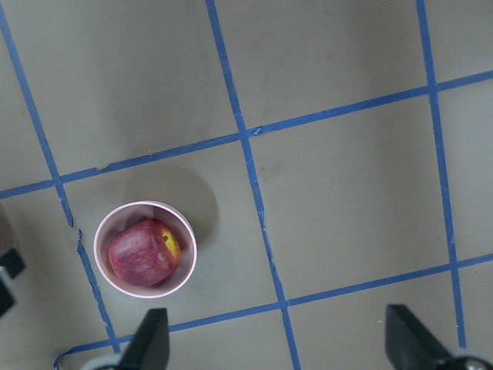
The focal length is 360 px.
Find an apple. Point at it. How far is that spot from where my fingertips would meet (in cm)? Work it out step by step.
Where the fingertips would meet: at (274, 315), depth ≈ 16.0 cm
Apple: at (143, 250), depth ≈ 41.6 cm
Forward = object depth − fingertip depth = 41.6 − 16.0 = 25.6 cm
Right of the fingertips ≈ -13.3 cm
Down from the fingertips ≈ 1.7 cm
Total distance = √(forward² + right² + down²) = √(25.6² + (-13.3)² + 1.7²) = 28.9 cm
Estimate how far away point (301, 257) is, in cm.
47.7
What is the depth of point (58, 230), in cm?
46.8
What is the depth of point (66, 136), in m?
0.443
